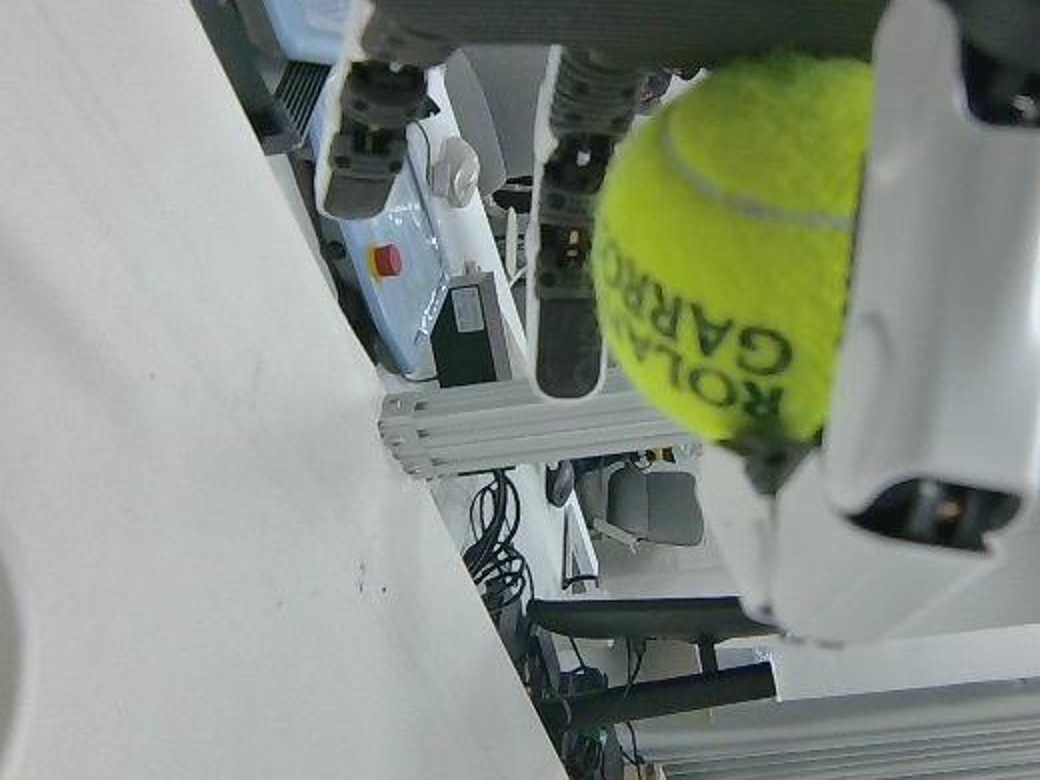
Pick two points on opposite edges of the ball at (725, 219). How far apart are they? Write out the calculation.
Real size ~ 4.5 cm
Edges: (696, 432), (748, 62)
Size in pixels = sqrt((748 - 696)**2 + (432 - 62)**2) = 374 px
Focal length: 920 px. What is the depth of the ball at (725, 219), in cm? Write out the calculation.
Distance from the camera = focal length * real size / size in pixels = 920 * 4.5 / 374 = 11.1 cm
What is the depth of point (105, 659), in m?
0.354
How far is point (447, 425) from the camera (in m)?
0.671
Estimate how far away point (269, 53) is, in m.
0.617
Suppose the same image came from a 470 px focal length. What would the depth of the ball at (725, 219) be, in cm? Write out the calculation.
Distance from the camera = focal length * real size / size in pixels = 470 * 4.5 / 374 = 5.7 cm
